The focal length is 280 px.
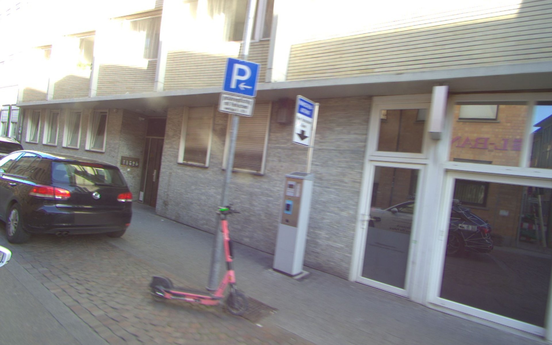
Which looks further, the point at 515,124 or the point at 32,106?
the point at 32,106

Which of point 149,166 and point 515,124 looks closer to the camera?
point 515,124

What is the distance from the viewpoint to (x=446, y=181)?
4.17m

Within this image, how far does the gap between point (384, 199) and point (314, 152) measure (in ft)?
4.82

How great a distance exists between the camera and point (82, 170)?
4.79 m

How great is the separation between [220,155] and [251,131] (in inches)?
41.1

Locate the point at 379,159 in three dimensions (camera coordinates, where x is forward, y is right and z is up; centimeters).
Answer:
(471, 170, 33)

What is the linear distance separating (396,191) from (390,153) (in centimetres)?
60

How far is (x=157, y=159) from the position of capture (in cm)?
979

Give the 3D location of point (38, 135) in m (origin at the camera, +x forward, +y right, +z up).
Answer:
(12.72, -10.71, 1.92)

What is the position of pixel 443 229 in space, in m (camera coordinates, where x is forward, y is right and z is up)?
(4.23, 2.47, -0.70)

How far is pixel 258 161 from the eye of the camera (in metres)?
6.25

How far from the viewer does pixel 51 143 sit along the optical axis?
40.9ft

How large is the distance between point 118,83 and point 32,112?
806 centimetres

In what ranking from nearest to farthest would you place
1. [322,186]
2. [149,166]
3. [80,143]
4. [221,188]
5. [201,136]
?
[322,186] < [221,188] < [201,136] < [149,166] < [80,143]

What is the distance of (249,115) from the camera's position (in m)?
3.50

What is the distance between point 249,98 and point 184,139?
4.94 m

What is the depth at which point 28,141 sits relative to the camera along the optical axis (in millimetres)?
13446

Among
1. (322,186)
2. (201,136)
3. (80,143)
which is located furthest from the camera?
(80,143)

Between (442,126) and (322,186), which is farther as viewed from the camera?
(322,186)

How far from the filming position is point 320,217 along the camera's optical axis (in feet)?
17.0

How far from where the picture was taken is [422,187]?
4.32 metres

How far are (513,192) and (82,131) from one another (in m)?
13.0
